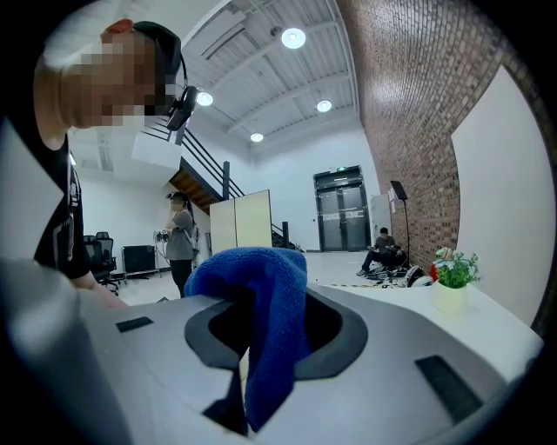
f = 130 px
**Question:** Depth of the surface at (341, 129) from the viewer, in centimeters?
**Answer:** 457.9 centimeters.

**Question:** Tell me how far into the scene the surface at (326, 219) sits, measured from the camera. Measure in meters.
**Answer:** 5.086 meters.

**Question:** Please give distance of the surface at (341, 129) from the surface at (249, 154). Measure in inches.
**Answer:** 181.1 inches.

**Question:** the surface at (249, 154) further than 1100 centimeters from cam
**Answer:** No.

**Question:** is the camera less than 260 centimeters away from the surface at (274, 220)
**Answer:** No.

